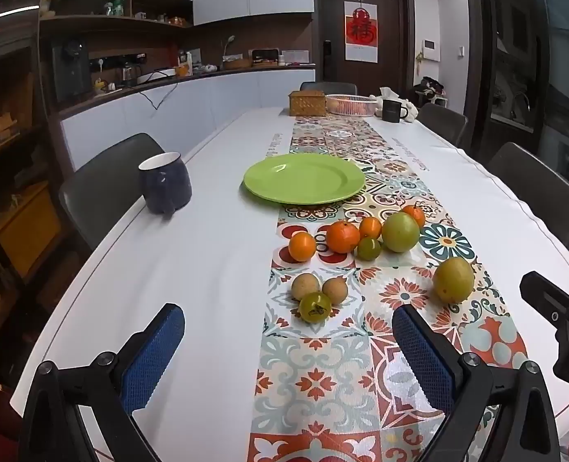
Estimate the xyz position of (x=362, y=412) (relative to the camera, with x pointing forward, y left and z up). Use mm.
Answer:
(152, -60, -141)

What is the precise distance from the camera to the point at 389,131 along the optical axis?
811 mm

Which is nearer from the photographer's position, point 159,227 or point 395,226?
point 395,226

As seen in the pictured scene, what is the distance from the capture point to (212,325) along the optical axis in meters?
0.23

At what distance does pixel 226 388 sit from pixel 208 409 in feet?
0.08

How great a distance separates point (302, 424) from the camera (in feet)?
0.49

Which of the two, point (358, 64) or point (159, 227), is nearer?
point (159, 227)

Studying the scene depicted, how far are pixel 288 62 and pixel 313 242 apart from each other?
2223 mm

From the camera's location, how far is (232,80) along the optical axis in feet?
6.00

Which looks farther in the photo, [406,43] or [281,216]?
[406,43]

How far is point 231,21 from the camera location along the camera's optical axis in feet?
5.24

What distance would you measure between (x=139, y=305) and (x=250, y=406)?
0.559 ft

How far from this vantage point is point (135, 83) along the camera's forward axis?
116.6 cm

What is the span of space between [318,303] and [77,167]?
0.99 meters

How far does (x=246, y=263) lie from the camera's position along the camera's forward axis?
0.976 feet

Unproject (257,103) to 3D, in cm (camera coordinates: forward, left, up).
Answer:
(195.0, 23.5, 108.3)

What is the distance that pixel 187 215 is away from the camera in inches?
15.44
